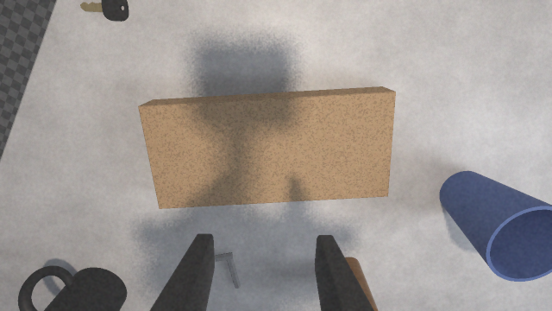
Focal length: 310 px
Query: how much farther is the mug at <78, 290> compared to the cup at <490, 212>
Round it.
Result: 7 cm
Query: What is the distance between the camera and the spot at <323, 47>? Round it.
Result: 28 cm
Query: Give an estimate of the distance between the mug at <78, 290> and the box at <270, 147>. Round it.
Result: 26 cm
Query: Compute the depth of the box at <270, 147> in camera coordinates. Round it.
Result: 28 cm
Query: is the hex key at <231, 267> nearer to camera compared to the spot at <105, 111>
Reply YES or NO.
Result: NO
Query: Looking at this photo, is the spot at <379, 217> farther from the camera than the spot at <491, 54>? Reply YES or NO.
Result: YES
Query: what is distance of the spot at <131, 233> to the camera
Round it.
Result: 34 cm
Query: Between the hex key at <231, 267> and the cup at <490, 212>, what's the distance? Round it.
Result: 26 cm
